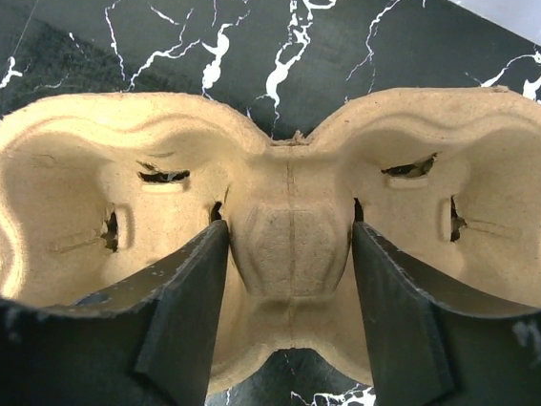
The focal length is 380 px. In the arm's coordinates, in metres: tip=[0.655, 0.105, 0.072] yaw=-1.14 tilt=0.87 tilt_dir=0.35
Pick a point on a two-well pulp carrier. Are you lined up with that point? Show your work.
Two-well pulp carrier: at (290, 162)
Going straight down, the gripper lands at: (289, 229)
Offset right in the picture ≈ -0.002 m
Offset up in the picture ≈ 0.025 m
Picture right, in the arm's axes = (cos(yaw), sin(yaw)) = (cos(-1.14), sin(-1.14)) = (0.418, -0.909)
Picture up, in the arm's axes = (-sin(yaw), cos(yaw)) = (0.909, 0.418)
Move = offset right × picture right + offset up × picture up = -0.002 × (0.418, -0.909) + 0.025 × (0.909, 0.418) = (0.022, 0.012) m
New position = tip + move = (0.655, 0.105) + (0.022, 0.012) = (0.677, 0.117) m
Distance to move = √(0.022² + 0.012²) = 0.025 m
Lined up (within 0.02 m)? 0.025 ≥ 0.02, so no
